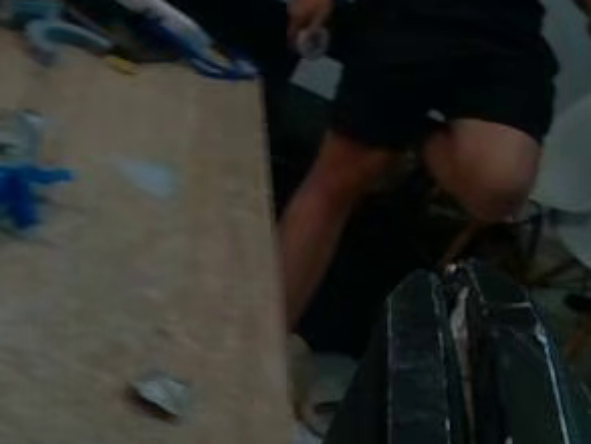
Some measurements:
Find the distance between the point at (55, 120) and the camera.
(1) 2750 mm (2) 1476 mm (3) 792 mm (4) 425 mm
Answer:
(4) 425 mm
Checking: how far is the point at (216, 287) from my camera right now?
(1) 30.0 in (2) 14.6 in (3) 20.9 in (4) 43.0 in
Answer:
(2) 14.6 in
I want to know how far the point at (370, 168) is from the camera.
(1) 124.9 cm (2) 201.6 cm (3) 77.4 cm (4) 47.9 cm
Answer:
(1) 124.9 cm
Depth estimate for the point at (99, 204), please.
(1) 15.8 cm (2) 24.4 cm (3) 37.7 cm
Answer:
(3) 37.7 cm
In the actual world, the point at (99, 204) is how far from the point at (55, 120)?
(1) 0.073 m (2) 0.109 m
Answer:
(1) 0.073 m
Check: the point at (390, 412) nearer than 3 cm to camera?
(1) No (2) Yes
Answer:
(1) No
